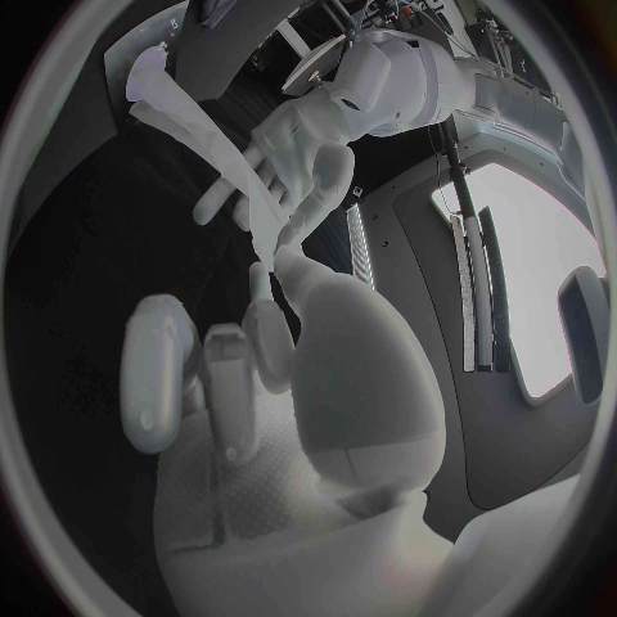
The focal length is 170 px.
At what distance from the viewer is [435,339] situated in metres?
1.064

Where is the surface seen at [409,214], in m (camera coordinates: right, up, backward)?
(1.226, 0.869, -1.674)

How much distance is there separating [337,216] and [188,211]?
1.808 metres

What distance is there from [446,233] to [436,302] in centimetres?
65.4

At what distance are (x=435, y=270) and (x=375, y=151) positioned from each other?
1.611m

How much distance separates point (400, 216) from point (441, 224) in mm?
505

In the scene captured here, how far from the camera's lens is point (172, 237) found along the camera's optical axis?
1.499ft

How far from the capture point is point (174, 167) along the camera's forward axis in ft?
1.569

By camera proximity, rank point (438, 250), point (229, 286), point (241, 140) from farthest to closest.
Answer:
1. point (438, 250)
2. point (241, 140)
3. point (229, 286)

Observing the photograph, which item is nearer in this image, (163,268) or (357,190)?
(163,268)

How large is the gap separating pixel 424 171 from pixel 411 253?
1.284 m

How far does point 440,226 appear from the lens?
1.357m

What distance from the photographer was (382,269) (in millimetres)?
1631

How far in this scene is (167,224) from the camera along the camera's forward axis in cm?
44.6

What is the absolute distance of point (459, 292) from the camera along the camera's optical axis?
1.048 meters

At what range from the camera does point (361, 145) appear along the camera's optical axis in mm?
1879

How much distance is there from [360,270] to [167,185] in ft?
5.767

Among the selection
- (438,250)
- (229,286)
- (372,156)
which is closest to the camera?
(229,286)

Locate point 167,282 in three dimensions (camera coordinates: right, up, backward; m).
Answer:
(-0.412, 0.062, -0.427)

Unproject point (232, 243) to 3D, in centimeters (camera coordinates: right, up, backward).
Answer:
(-30.1, 21.6, -67.2)

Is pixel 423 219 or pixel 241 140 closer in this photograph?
pixel 241 140

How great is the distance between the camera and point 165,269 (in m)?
0.425
